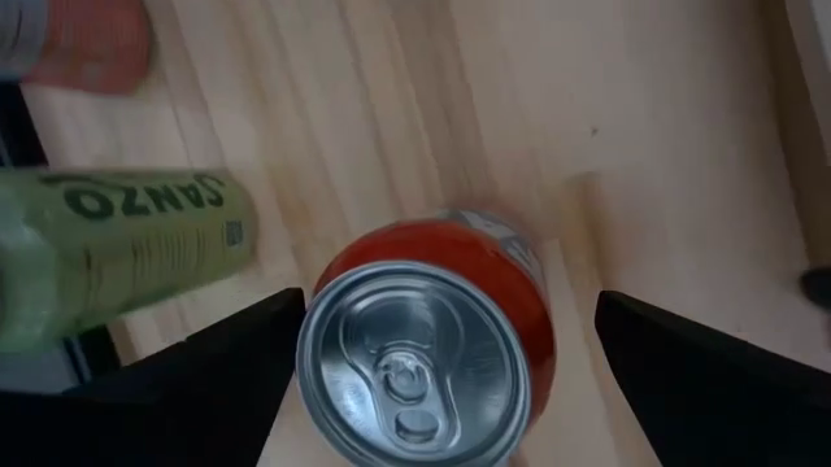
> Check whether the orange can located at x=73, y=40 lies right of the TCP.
No
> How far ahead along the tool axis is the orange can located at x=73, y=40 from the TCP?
About 12.2 centimetres
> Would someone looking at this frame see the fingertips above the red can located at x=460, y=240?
No
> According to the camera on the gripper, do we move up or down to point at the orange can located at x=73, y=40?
Up
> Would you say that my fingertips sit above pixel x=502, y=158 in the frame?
No
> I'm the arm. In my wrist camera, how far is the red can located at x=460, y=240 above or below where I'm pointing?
Up 2.2 centimetres
